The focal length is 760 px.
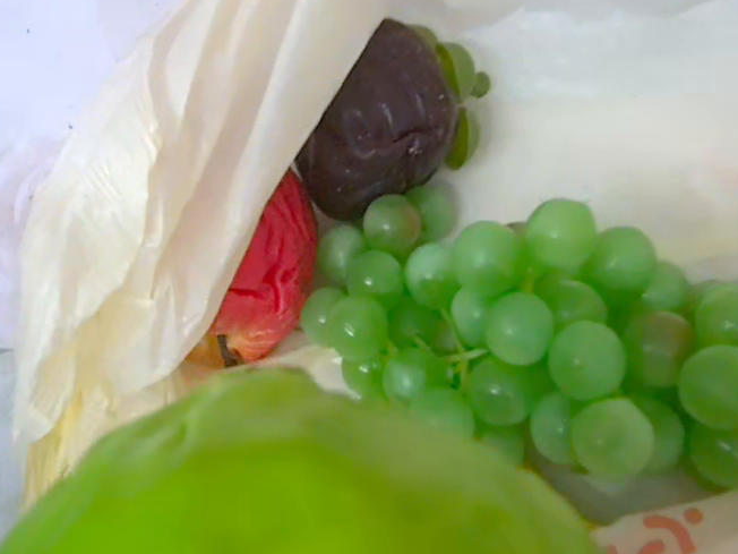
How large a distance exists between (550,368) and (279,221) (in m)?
0.089

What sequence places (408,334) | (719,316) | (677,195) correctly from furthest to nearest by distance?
1. (677,195)
2. (408,334)
3. (719,316)

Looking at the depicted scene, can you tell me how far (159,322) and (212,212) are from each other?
0.031 m

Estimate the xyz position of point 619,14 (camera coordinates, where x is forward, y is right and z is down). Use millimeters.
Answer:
(292, 90, -89)

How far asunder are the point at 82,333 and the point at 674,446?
15.0 cm

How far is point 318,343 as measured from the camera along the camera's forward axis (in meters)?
0.247

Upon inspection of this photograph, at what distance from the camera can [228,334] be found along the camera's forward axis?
238mm

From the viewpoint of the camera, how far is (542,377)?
20.0 centimetres

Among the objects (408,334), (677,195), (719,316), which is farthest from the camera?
(677,195)

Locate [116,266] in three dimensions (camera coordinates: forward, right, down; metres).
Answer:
(0.188, -0.065, -0.002)

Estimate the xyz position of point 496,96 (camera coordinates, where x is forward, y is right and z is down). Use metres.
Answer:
(0.291, 0.045, -0.061)

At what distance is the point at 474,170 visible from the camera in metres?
0.282

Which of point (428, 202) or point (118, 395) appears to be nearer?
point (118, 395)

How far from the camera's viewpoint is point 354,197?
0.250 m

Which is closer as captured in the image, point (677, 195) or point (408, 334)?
point (408, 334)

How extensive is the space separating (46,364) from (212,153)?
6.7cm

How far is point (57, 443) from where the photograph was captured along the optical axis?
0.195m

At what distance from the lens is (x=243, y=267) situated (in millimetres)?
223

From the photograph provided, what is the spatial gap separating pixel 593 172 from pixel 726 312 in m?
0.087

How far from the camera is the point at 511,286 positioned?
0.206 m

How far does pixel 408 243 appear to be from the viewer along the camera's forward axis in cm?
24.3

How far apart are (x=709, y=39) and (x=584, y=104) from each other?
46 millimetres
